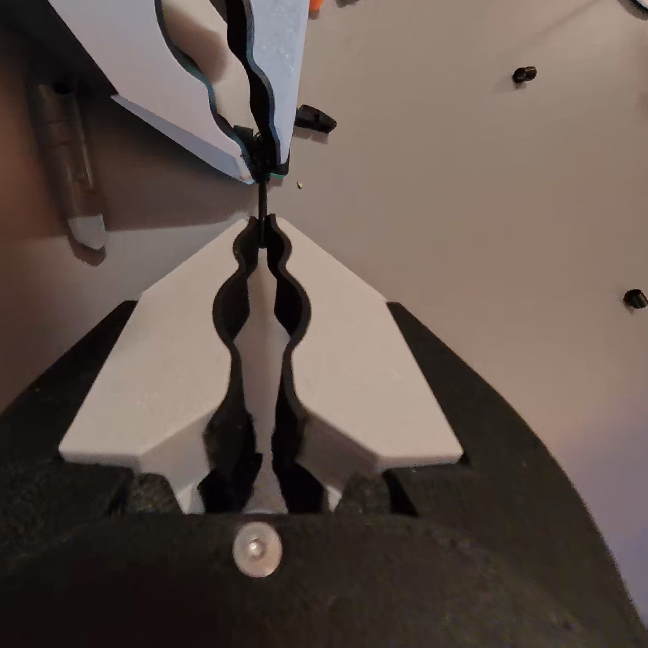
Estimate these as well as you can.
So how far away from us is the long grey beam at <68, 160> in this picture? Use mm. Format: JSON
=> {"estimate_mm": 124}
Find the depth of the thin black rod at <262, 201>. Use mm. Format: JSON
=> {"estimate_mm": 155}
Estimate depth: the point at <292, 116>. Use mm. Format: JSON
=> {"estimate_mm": 136}
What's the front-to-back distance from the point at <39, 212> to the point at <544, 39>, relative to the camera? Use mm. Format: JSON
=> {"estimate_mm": 101}
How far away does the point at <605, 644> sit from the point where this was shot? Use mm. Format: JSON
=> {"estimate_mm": 57}
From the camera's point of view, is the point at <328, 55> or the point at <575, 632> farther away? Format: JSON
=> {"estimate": "point at <328, 55>"}
